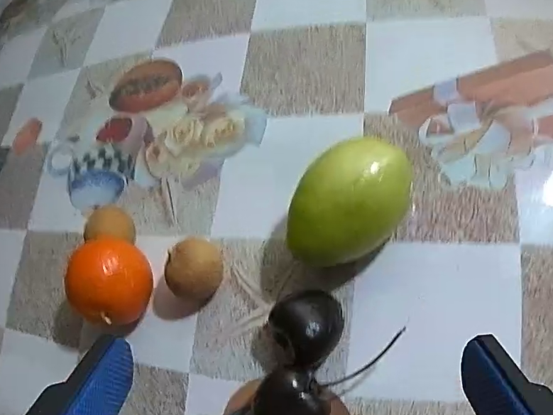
Query: From this photo, how wide is the green fruit at (x=349, y=200)? In cm, please.
Result: 3.8 centimeters
